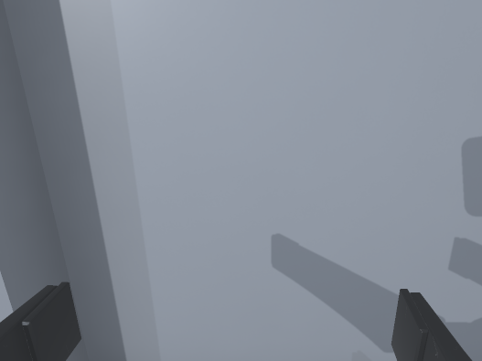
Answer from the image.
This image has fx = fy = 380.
Q: Shift needed to aim at the tray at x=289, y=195, excluding any forward motion?
A: 1.3 centimetres right; 0.1 centimetres up
Q: relative position of the point at x=214, y=85 wrt fingertips in gripper coords
A: 1.5 centimetres left; 4.4 centimetres up; 7.6 centimetres forward
Q: Forward gap along the tool axis between gripper tips and the tray?
A: around 7.7 centimetres
